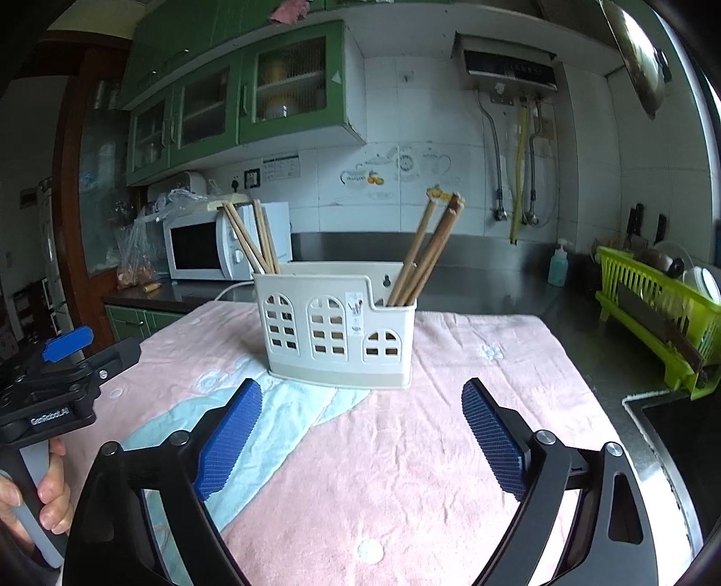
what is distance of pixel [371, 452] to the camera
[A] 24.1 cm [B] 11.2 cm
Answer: A
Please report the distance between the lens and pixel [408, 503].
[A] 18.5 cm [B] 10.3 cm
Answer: A
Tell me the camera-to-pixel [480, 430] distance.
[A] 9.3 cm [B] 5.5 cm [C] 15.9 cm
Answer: A
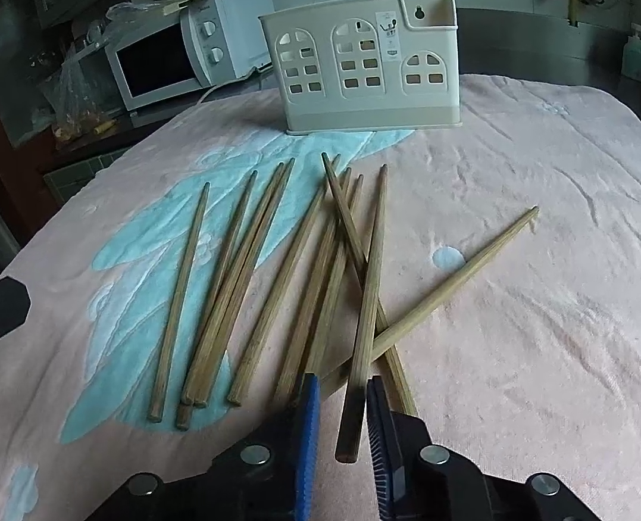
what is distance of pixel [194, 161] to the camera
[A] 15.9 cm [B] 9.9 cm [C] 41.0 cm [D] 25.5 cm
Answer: C
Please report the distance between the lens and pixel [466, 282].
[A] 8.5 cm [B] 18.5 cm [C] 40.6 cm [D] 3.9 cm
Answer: B
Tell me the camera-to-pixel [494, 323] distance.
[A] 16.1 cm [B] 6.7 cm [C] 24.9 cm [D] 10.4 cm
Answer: A
